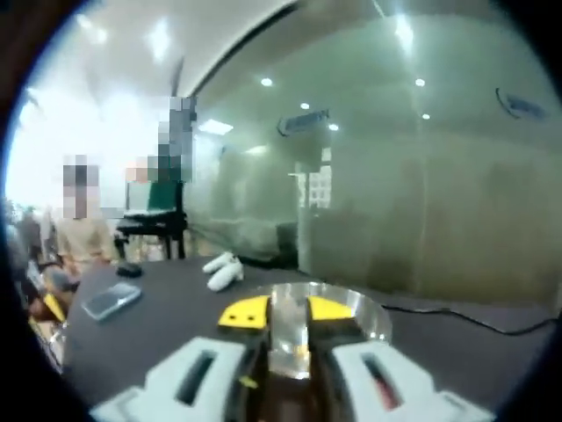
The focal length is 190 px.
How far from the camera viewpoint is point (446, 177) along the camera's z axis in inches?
12.55

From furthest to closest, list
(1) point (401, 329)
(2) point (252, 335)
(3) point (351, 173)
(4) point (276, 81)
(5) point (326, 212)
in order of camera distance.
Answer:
1. (4) point (276, 81)
2. (5) point (326, 212)
3. (3) point (351, 173)
4. (1) point (401, 329)
5. (2) point (252, 335)

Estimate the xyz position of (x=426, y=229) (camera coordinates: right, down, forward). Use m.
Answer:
(0.339, 0.041, 0.366)

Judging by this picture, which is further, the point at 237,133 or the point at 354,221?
the point at 237,133

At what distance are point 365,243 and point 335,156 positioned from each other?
27.9cm

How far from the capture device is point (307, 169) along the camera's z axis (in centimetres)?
62.0

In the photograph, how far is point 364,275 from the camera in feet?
1.61

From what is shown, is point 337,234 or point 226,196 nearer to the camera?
point 337,234

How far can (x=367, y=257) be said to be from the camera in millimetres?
487

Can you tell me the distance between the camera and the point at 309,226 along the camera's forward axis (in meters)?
0.64

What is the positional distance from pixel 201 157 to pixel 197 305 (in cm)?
128.5

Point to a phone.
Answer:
(111, 301)

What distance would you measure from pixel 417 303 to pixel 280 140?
71.7 centimetres

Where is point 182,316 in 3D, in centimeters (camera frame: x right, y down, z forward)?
(-21.0, 20.2, 27.8)

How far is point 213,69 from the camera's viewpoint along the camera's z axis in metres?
1.32

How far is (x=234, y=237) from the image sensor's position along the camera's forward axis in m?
0.97

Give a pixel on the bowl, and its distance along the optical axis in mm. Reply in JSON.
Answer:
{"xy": [360, 308], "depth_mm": 228}

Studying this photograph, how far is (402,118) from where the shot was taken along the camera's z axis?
14.99 inches

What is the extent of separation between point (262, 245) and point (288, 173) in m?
0.34

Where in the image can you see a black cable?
(449,312)
